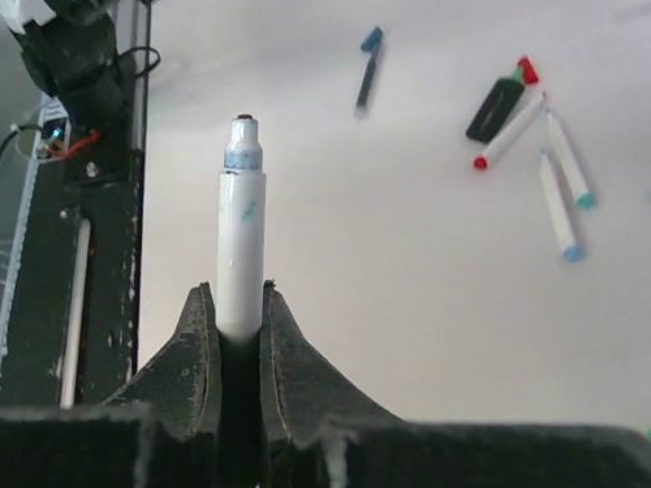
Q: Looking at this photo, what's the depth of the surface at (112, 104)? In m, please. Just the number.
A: 0.572
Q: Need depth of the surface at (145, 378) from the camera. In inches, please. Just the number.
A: 3.3
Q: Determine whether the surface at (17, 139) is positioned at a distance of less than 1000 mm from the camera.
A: yes
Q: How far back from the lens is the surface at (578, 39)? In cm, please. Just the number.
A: 60.0
